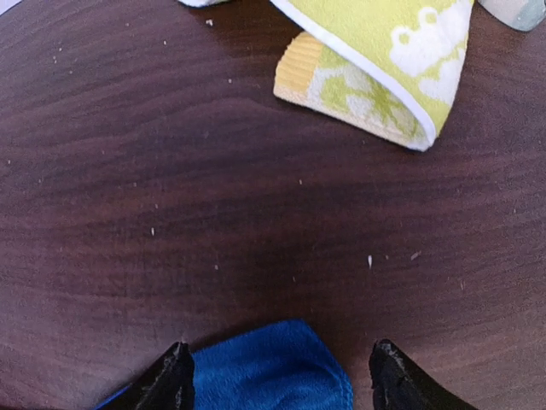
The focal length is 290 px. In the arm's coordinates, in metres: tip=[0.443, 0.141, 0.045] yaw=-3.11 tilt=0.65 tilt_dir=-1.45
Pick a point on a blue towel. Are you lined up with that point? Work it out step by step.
Blue towel: at (277, 366)
Spot straight below the gripper: (285, 341)
Offset right in the picture ~ -0.003 m
Offset up in the picture ~ -0.012 m
Picture right, in the arm's axes = (cos(yaw), sin(yaw)) = (cos(-3.11), sin(-3.11)) = (-1.000, -0.032)
Picture up, in the arm's axes = (-sin(yaw), cos(yaw)) = (0.032, -1.000)
Move = offset right * picture right + offset up * picture up = -0.003 * (-1.000, -0.032) + (-0.012) * (0.032, -1.000) = (0.003, 0.012) m
Target = tip + move = (0.443, 0.141) + (0.003, 0.012) = (0.446, 0.153) m
Distance to move = sqrt(0.003**2 + 0.012**2) = 0.012 m
Lined up (within 0.02 m)? 0.012 < 0.02, so yes
